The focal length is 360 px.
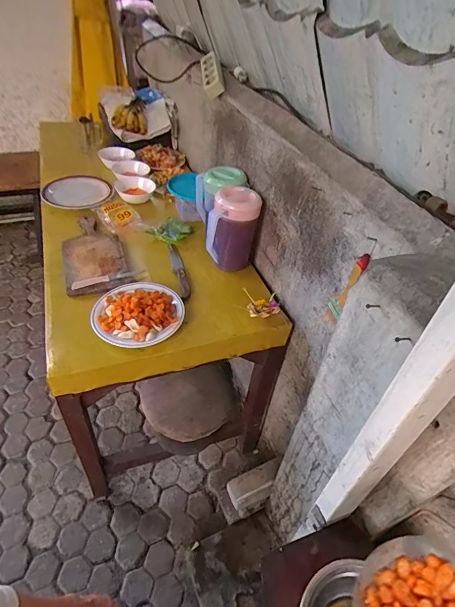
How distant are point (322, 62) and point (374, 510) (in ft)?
2.805

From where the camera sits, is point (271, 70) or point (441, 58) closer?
point (441, 58)

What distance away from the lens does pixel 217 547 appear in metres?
1.219

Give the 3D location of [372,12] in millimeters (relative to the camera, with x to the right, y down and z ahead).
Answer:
(237, -475, 596)

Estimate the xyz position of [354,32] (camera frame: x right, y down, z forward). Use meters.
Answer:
(0.216, -0.460, 0.619)

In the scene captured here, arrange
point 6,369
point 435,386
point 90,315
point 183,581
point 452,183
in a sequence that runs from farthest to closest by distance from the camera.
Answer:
point 6,369, point 183,581, point 90,315, point 452,183, point 435,386

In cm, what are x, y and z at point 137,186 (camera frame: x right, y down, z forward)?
(-34.5, -44.7, 139.5)

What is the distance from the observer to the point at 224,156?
48.48 inches

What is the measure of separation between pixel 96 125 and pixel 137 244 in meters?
0.642

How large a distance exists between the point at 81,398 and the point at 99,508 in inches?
25.49

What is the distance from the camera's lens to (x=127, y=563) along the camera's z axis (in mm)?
1195

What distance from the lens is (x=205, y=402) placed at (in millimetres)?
1105

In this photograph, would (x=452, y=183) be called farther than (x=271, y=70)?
No

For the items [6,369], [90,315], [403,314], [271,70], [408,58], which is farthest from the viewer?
[6,369]

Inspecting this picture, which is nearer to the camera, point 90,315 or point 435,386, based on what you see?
point 435,386

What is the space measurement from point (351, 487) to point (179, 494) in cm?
99.3

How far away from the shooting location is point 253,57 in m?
1.088

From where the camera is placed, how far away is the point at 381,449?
45.6 centimetres

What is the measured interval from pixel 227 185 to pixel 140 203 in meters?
0.393

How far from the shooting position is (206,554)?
1207 mm

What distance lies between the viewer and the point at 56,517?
1269 mm

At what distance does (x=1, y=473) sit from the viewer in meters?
1.342

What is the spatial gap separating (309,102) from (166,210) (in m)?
0.666
